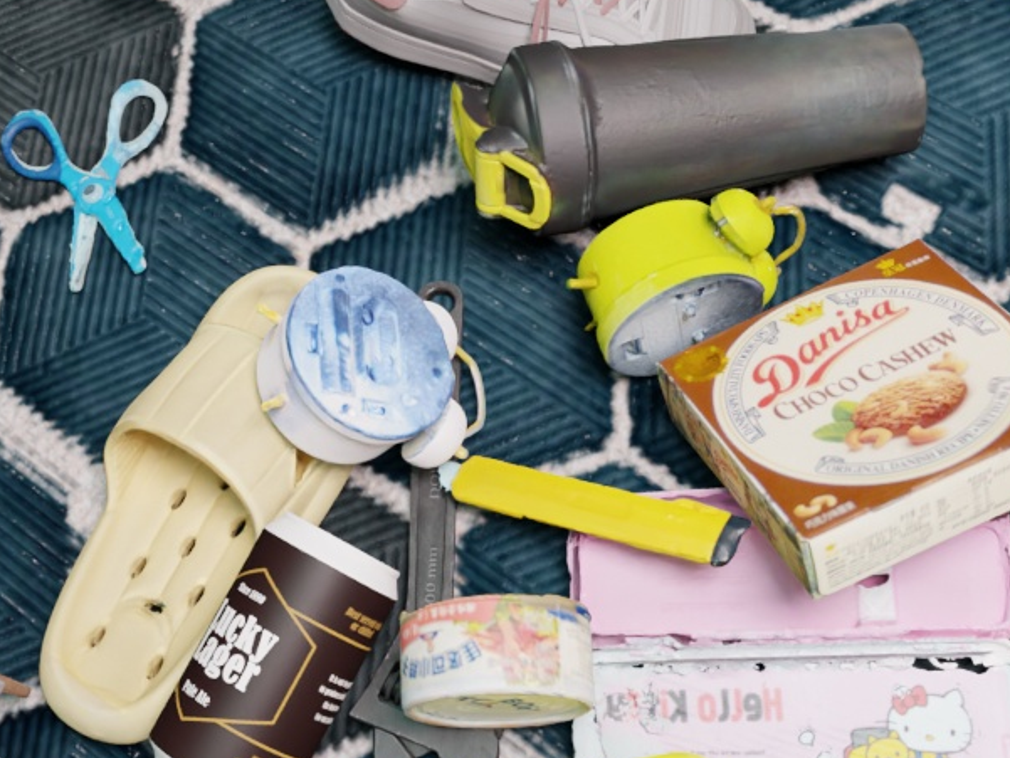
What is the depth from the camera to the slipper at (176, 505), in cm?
75.7
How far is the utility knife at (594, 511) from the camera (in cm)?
71.8
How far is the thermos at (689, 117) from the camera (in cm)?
76.1
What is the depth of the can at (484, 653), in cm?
67.9
